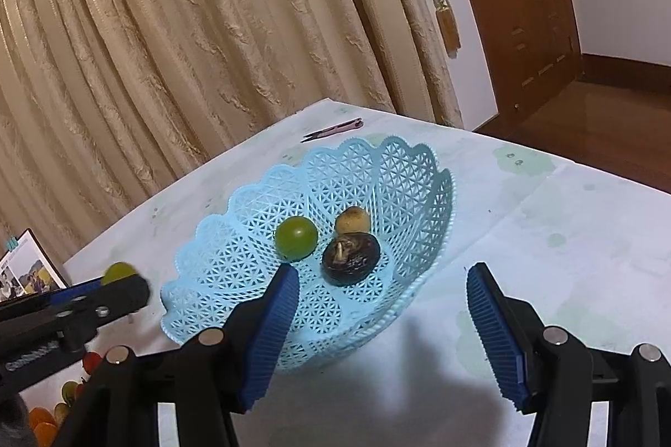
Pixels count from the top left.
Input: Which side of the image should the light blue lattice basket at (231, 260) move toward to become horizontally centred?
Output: Right.
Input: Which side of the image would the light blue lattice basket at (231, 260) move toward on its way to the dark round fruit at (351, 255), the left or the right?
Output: Right.
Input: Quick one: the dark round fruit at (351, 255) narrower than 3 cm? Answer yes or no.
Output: No.
